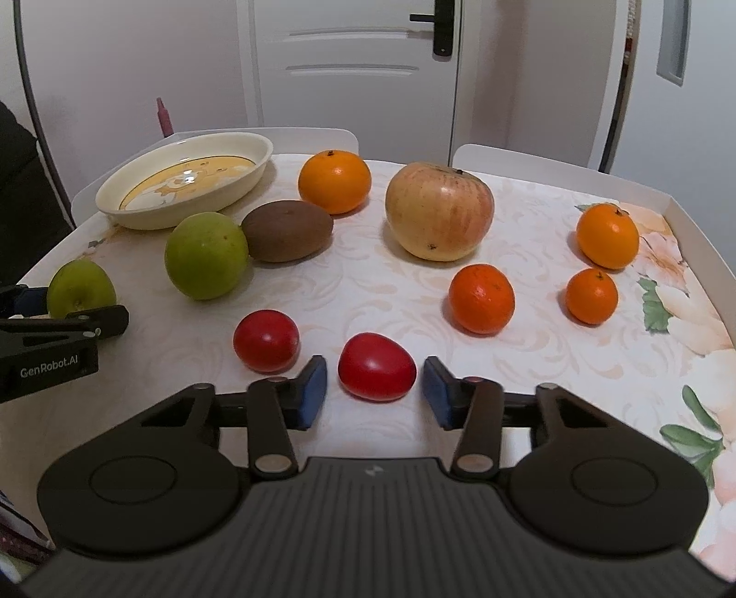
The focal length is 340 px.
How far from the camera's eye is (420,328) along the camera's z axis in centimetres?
19.1

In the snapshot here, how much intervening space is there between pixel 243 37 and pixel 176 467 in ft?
4.750

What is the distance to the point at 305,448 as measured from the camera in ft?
0.448

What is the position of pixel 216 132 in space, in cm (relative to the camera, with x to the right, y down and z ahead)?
(-20.3, -19.6, 38.5)

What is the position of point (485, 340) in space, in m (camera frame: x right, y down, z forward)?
(0.064, 0.032, 0.184)

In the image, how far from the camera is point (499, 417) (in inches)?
2.91

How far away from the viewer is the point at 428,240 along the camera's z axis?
210 millimetres

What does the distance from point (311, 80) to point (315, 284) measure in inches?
46.64

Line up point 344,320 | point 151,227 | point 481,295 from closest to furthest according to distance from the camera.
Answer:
point 481,295 < point 344,320 < point 151,227

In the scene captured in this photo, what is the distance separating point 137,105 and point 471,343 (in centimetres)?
103.1

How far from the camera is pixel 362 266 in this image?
0.233 m

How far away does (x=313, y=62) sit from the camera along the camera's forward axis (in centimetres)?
105.8

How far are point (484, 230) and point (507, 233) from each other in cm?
6.9

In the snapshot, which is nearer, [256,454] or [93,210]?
[256,454]

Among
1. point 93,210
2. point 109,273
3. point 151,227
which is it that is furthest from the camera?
point 93,210

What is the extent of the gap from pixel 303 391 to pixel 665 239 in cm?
38.8

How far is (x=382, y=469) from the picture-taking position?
2.20 inches

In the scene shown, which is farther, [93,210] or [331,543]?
[93,210]

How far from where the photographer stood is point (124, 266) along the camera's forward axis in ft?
0.761

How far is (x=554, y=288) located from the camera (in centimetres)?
21.7

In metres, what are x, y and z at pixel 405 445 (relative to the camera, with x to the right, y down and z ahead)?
(0.015, 0.071, 0.138)

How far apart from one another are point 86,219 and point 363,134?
3.586ft

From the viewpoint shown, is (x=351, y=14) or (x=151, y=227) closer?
(x=151, y=227)
